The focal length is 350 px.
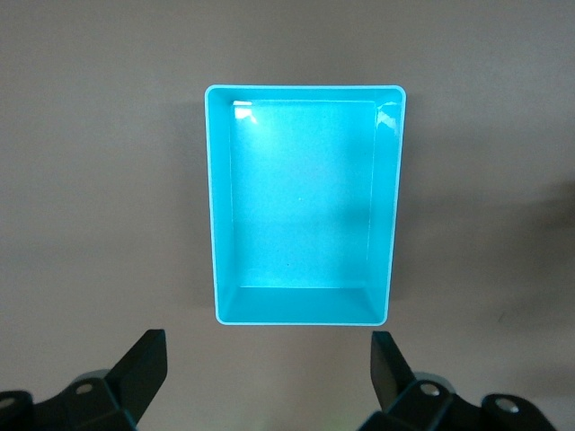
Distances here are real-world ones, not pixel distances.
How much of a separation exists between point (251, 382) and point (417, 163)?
18.92 inches

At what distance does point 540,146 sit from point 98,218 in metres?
0.703

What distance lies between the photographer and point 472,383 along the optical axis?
25.06 inches

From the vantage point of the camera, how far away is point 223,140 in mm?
492

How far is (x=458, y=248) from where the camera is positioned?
0.571 metres

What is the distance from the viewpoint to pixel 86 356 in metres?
0.623

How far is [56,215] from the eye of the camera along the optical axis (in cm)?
55.7

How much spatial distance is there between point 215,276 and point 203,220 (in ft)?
0.389

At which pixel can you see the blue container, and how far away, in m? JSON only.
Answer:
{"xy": [305, 205], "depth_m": 0.552}

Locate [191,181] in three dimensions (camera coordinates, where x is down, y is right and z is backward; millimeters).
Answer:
(-59, -154, -544)

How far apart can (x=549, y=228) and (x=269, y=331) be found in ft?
1.623

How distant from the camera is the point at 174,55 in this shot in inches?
19.60

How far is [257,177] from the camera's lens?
0.541m

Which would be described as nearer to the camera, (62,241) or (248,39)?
(248,39)

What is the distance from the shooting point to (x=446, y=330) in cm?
60.9

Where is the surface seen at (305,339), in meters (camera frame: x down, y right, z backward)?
(0.213, 0.026, -0.614)
